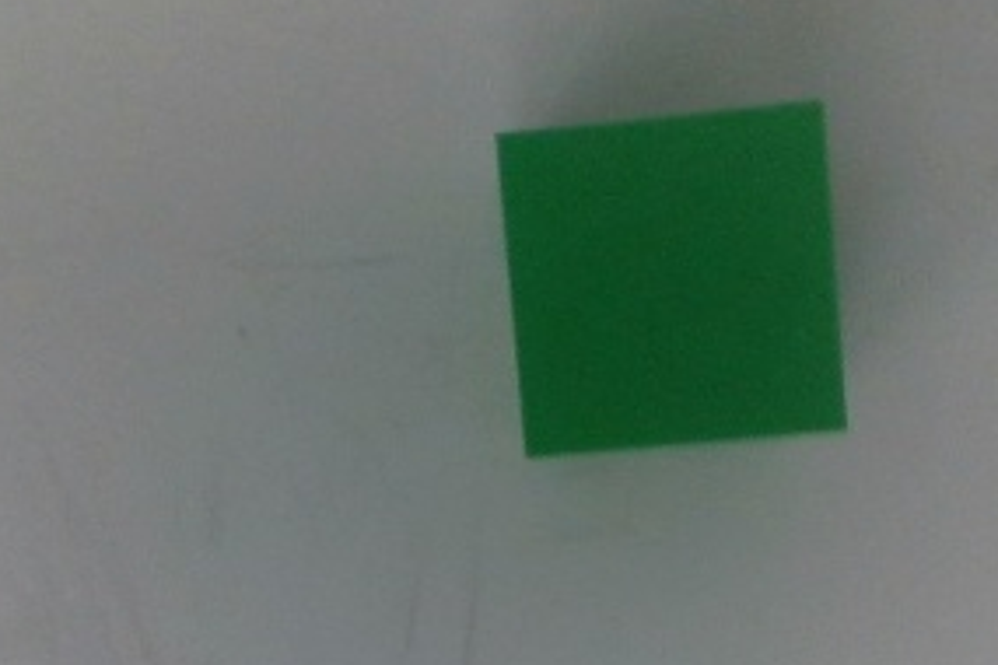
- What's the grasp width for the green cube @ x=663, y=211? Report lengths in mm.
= 47
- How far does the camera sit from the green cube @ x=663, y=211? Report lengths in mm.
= 232
